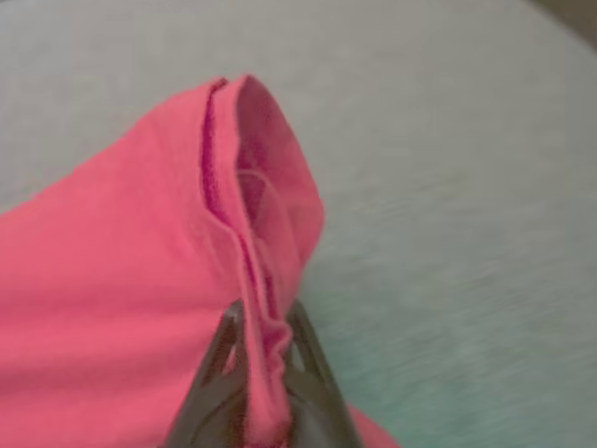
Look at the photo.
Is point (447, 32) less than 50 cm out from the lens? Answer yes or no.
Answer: yes
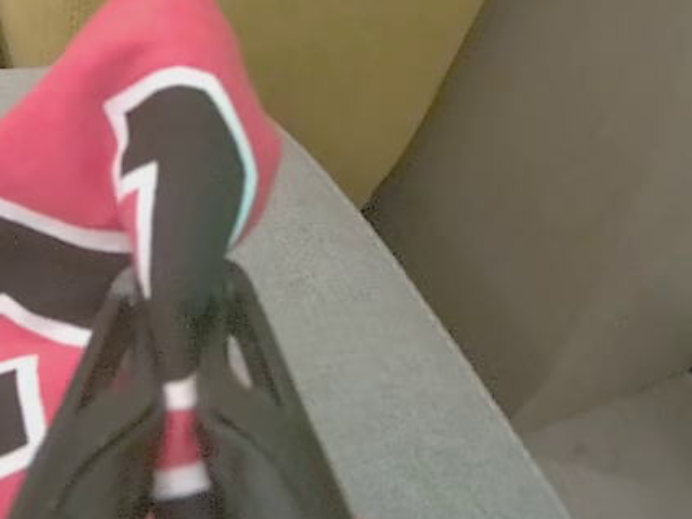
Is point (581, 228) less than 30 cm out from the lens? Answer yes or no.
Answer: no
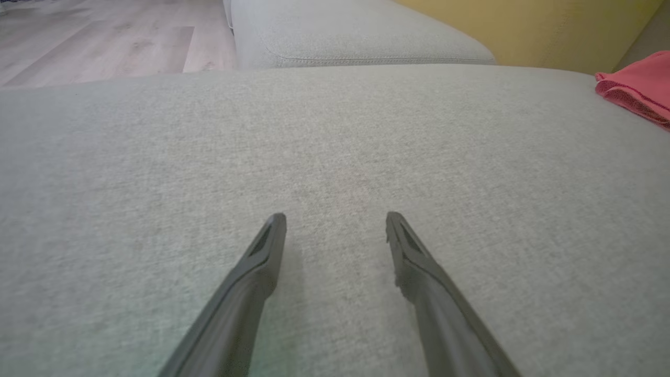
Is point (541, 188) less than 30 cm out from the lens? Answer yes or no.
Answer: yes
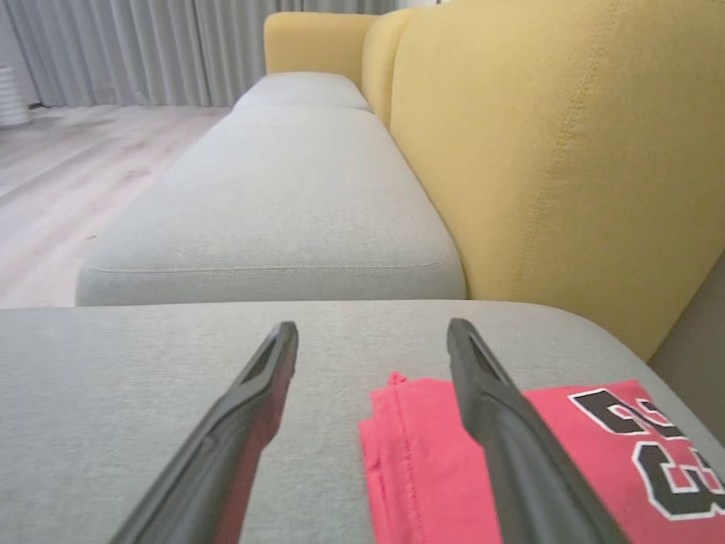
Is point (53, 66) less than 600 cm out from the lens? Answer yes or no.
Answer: yes
